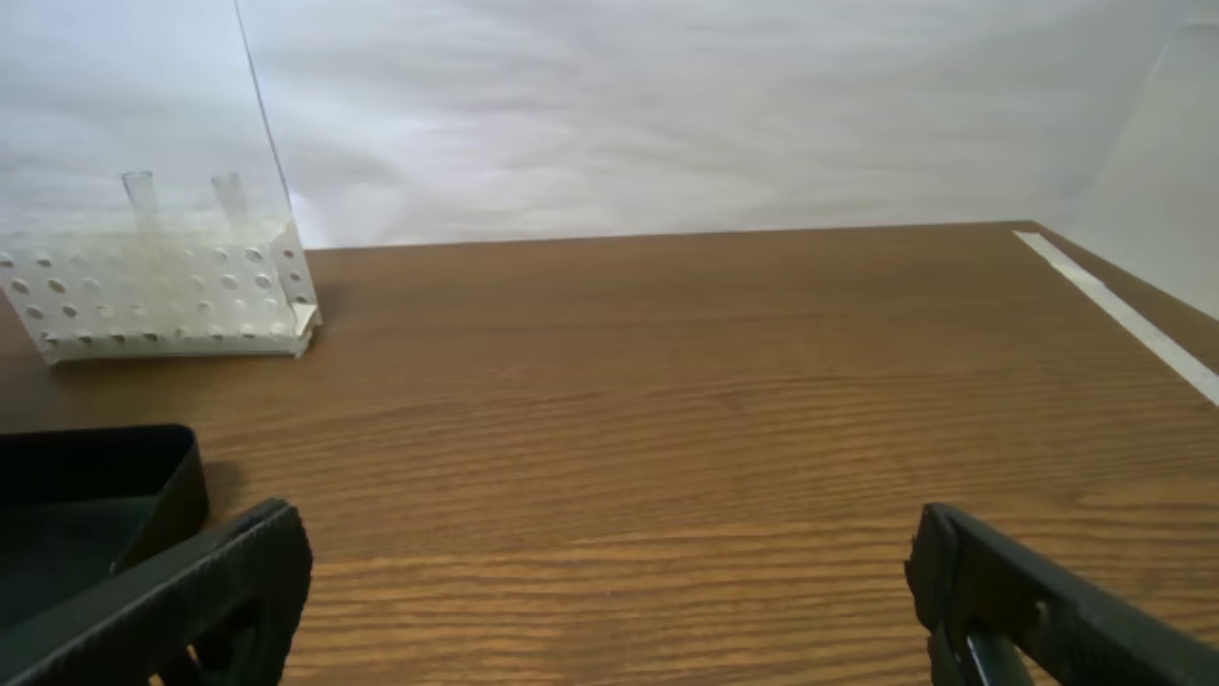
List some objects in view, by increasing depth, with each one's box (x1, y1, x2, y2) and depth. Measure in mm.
black plastic bin: [0, 425, 208, 640]; 322 mm
white test tube rack: [0, 172, 322, 364]; 415 mm

